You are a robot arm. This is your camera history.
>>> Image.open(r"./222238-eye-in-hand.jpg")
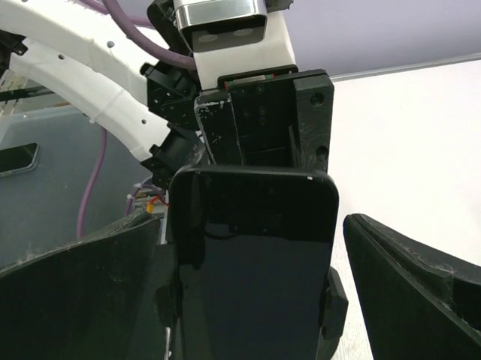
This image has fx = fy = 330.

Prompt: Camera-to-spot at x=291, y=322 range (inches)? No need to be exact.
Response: 5

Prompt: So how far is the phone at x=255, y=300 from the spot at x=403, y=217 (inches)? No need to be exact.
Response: 17

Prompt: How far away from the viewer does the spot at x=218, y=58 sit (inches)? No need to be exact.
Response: 7

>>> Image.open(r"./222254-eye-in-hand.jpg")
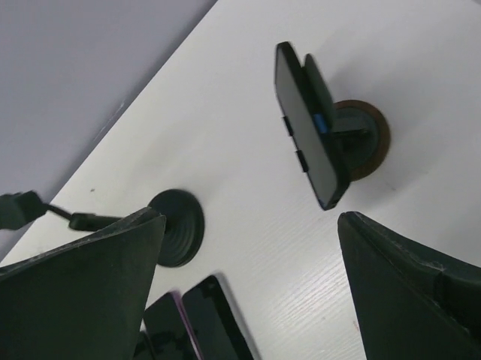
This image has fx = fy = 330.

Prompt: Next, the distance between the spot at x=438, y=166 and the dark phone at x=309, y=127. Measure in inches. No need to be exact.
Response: 6

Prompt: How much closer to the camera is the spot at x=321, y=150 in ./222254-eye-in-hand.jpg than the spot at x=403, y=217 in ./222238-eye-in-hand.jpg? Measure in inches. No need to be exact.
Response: 9

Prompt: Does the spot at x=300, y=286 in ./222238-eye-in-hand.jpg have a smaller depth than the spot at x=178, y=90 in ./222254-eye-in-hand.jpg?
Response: Yes.

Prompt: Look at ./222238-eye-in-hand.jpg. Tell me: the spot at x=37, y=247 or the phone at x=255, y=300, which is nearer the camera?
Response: phone at x=255, y=300

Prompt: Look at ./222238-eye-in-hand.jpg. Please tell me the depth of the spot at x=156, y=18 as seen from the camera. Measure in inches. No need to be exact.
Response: 10

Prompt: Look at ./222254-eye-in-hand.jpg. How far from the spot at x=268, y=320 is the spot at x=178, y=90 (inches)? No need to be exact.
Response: 14

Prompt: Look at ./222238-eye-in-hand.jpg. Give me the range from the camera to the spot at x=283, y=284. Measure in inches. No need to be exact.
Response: 5

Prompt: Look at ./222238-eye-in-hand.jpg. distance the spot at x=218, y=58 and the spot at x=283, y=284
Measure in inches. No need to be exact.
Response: 5

